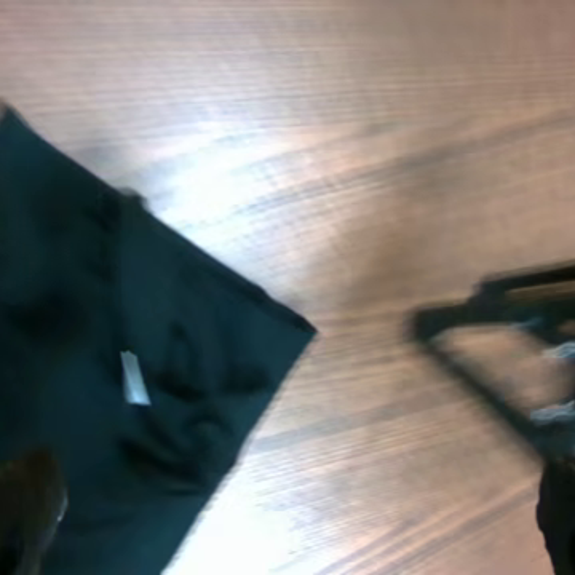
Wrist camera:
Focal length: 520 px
Is the dark fabric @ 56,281 less than 10 cm from where the fingers end?
no
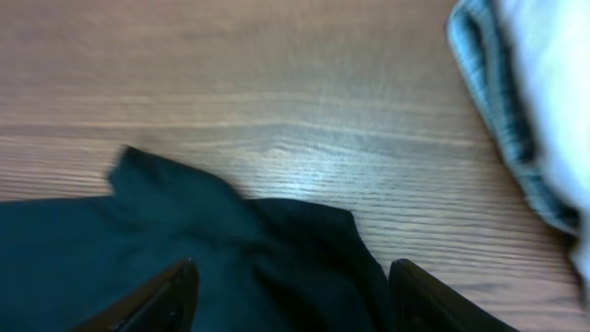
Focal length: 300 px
Is the dark fabric @ 291,276 less than 20 cm from where the fingers end?
yes
